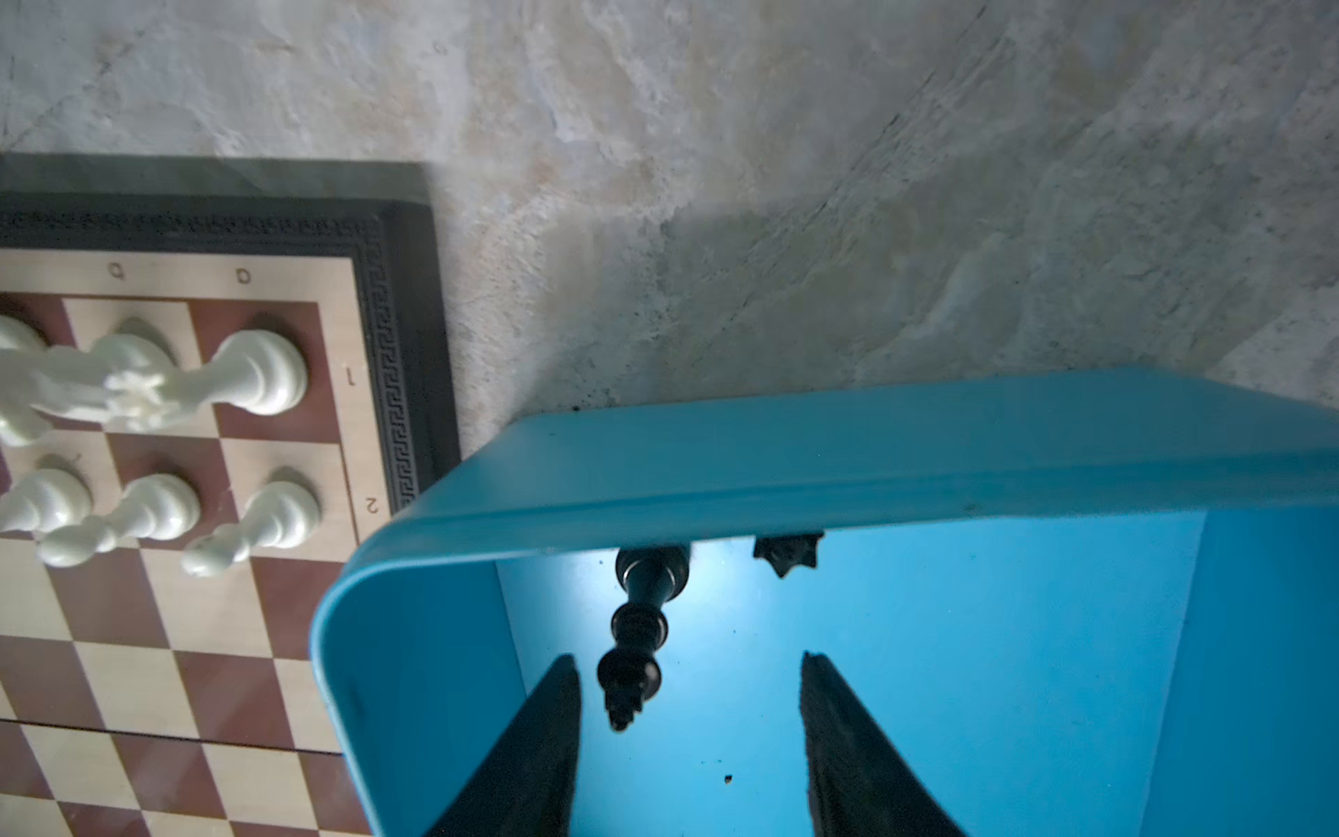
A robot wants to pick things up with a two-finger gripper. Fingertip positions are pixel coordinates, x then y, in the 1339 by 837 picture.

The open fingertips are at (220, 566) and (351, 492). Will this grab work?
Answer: Yes

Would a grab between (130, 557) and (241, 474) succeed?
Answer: No

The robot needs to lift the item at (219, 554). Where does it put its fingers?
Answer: [[254, 587], [296, 446]]

